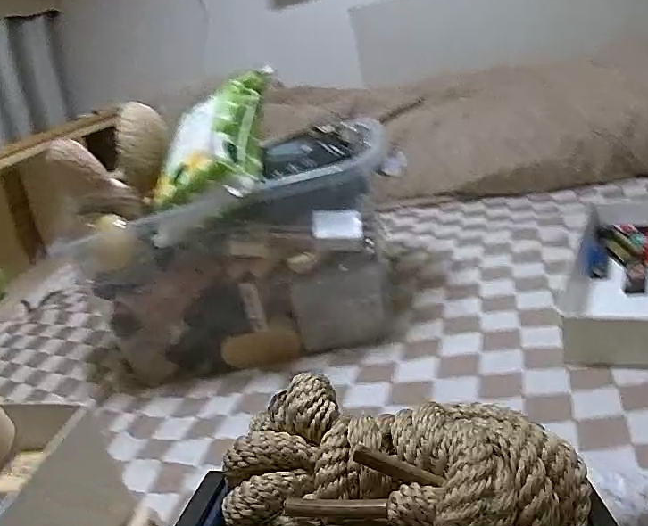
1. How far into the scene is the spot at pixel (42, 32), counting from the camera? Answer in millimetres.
Approximately 1390 mm.
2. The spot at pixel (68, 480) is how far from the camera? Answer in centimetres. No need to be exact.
I'd say 32 cm.
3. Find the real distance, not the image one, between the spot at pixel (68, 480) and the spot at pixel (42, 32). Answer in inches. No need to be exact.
Roughly 60 in.
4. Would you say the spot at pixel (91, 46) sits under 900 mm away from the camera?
No.
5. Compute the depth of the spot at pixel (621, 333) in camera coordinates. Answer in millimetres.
Roughly 404 mm from the viewpoint.
